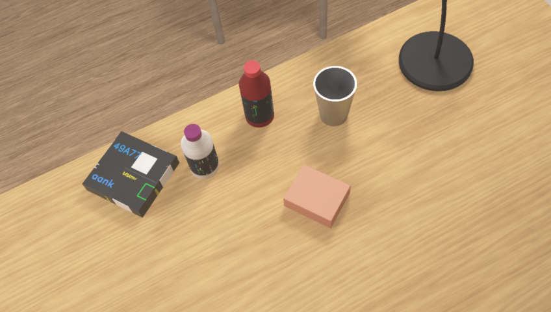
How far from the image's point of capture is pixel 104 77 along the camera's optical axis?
211.8cm

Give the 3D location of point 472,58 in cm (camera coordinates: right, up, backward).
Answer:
(40.9, 20.2, -120.1)

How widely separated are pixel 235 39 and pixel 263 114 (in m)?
1.096

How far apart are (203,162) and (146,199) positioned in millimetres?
128

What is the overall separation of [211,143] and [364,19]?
130.2 centimetres

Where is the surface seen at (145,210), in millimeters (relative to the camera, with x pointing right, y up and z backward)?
(-245, -103, -1089)

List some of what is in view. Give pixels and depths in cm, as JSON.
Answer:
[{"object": "box", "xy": [131, 173], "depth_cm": 110.6}, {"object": "bottle", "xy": [199, 152], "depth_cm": 104.2}]

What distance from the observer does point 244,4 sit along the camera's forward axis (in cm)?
224.8

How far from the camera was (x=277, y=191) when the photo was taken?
1100 mm

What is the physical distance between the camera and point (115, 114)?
2032 millimetres

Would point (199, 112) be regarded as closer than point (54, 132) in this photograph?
Yes

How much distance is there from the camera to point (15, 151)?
198.5cm

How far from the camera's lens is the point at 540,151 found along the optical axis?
110.5 cm

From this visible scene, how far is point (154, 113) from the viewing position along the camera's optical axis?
6.639ft

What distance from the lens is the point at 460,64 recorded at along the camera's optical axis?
3.923ft

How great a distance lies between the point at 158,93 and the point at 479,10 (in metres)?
1.175

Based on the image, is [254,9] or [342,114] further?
[254,9]

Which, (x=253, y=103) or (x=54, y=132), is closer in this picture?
(x=253, y=103)
